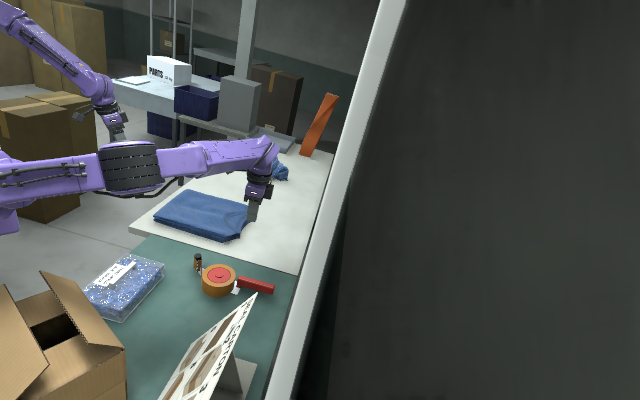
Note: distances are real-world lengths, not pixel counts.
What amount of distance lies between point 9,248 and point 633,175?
2778 mm

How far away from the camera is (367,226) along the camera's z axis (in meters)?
0.602

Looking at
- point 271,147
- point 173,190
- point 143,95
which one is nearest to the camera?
point 271,147

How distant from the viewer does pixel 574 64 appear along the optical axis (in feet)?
0.492

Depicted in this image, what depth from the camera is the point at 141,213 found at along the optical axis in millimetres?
2544

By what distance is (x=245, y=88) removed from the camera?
262.4 centimetres

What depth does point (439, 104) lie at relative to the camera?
1.170 feet

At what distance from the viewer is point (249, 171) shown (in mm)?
836

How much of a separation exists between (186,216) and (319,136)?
4.316 ft

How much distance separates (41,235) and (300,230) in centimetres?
191.3

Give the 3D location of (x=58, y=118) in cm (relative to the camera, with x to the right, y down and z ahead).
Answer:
(-175.3, -54.6, 203.0)

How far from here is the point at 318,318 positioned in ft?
3.400

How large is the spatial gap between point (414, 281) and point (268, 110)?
4.174 m

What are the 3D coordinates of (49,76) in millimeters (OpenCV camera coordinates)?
(-3899, -1780, 4365)

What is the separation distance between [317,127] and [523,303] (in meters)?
2.252

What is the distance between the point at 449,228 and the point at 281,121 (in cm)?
416.8

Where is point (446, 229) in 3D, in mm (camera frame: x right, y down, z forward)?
(100, 23, 240)

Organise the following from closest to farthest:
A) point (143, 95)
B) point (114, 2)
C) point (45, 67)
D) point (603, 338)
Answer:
point (603, 338) → point (143, 95) → point (45, 67) → point (114, 2)

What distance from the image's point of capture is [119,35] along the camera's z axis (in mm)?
7302

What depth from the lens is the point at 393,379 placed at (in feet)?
0.848

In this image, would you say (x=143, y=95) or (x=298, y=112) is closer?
(x=143, y=95)

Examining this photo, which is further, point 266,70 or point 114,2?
point 114,2

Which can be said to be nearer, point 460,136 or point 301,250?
point 460,136
